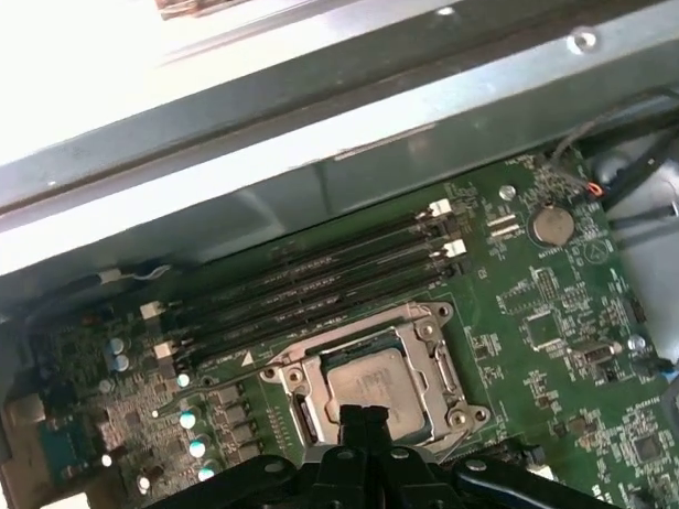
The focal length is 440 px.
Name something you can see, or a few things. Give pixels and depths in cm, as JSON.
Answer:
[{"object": "cpu", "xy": [370, 382], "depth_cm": 21.3}]

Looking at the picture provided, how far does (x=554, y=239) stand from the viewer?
219 mm

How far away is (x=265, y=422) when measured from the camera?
220 mm

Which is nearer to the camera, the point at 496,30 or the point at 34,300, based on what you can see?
the point at 496,30

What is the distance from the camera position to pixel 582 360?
22.1cm

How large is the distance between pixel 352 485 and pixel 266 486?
0.022 metres

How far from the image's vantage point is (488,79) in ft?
0.253

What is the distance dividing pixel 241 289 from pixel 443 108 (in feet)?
0.548

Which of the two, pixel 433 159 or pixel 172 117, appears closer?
pixel 172 117

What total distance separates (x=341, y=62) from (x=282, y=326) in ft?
0.540

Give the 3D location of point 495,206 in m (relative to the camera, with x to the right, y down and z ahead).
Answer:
(0.080, -0.025, 0.226)

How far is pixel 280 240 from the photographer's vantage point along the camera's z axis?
22.4 cm

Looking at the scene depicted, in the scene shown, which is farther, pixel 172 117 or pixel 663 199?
pixel 663 199

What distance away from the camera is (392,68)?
0.077 meters

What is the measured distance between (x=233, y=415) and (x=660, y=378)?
217 mm

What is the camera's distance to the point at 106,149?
75mm

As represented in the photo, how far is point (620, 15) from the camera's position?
7.7cm

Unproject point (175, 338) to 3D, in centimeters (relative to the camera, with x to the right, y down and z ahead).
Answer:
(-8.0, 4.1, 21.2)
